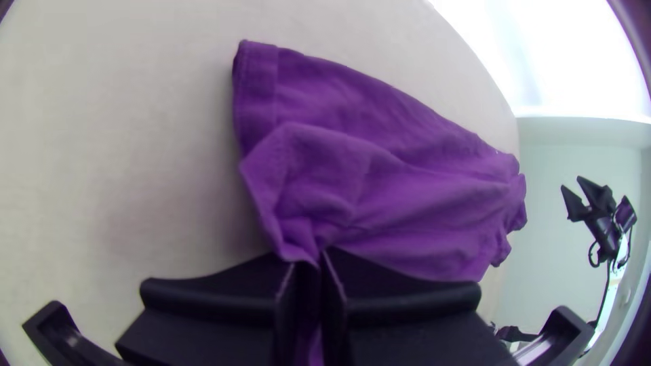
distance from the t-shirt @ [379, 169] to point [133, 255] ... 14.3 cm.
the t-shirt @ [379, 169] depth ... 14.0 cm.
nearer the camera, point [453, 113] or point [133, 255] ... Point [133, 255].
